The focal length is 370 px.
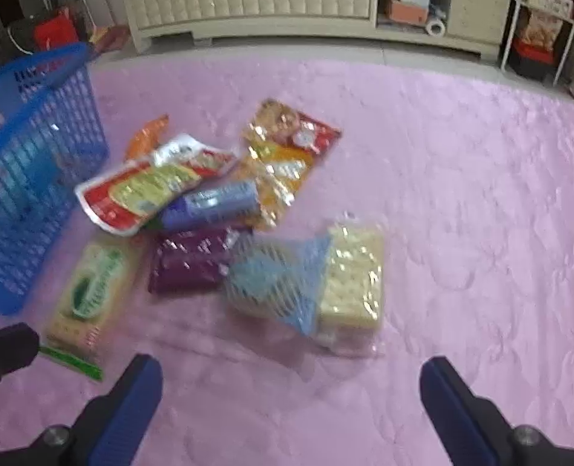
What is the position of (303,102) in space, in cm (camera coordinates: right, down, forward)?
(1.8, -13.8, 37.6)

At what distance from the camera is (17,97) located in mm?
316

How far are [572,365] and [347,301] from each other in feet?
0.545

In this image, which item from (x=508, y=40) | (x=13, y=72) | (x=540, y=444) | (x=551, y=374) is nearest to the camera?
(x=540, y=444)

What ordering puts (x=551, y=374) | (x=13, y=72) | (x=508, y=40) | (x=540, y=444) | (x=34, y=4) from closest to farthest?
(x=540, y=444), (x=551, y=374), (x=13, y=72), (x=508, y=40), (x=34, y=4)

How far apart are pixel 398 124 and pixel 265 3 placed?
4.143 feet

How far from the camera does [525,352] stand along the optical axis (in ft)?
0.639

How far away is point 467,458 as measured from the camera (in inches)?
2.75

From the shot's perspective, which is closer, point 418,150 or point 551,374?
point 551,374

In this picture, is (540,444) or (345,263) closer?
(540,444)

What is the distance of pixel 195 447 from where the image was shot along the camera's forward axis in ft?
0.585

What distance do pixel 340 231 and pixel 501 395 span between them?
0.499ft

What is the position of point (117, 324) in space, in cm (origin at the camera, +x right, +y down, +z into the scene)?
(-11.6, 6.1, 22.8)

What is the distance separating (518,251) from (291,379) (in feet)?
0.635

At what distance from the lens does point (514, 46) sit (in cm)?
119.6

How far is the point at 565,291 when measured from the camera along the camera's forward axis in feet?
0.717

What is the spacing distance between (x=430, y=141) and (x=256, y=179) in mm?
170

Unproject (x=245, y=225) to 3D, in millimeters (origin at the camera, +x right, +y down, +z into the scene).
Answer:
(-30, -5, 271)

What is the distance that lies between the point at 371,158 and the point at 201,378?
226mm

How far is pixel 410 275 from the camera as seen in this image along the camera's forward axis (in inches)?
9.41

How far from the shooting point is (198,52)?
1.406 m

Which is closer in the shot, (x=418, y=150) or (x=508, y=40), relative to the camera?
(x=418, y=150)

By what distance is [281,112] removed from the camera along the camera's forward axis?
349 mm
